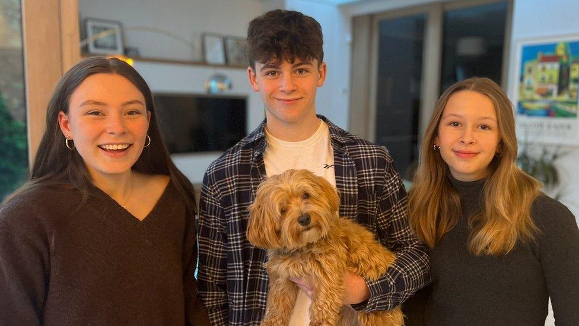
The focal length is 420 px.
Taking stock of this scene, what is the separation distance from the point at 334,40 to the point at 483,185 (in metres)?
6.27

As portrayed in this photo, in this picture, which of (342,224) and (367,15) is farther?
(367,15)

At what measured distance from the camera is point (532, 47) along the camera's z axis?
16.2 ft

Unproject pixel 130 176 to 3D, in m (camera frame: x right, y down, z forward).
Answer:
(-0.61, 0.05, 1.61)

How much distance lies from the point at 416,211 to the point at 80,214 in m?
1.26

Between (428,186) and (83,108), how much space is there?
4.38 ft

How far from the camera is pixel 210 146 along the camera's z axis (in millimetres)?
7324

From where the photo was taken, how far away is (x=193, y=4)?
6.86 m

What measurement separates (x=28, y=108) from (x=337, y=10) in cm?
633

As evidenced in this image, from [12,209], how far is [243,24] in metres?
6.68

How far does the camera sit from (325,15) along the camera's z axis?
288 inches

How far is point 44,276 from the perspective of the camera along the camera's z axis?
1288 millimetres

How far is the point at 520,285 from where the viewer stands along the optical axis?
1.48 metres

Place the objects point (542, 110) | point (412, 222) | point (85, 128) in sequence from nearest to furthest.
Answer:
point (85, 128), point (412, 222), point (542, 110)

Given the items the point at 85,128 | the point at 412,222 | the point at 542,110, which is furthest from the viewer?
the point at 542,110

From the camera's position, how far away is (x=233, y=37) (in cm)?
723

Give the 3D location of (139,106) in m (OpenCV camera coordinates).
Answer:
(-0.53, -0.20, 1.49)

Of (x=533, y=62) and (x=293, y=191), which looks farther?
(x=533, y=62)

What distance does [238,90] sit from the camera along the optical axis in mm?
7316

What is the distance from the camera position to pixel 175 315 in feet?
4.92

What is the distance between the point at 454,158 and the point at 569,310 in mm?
633

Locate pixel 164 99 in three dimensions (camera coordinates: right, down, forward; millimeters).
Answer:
(-1975, -999, 6590)

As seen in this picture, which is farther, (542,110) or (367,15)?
(367,15)
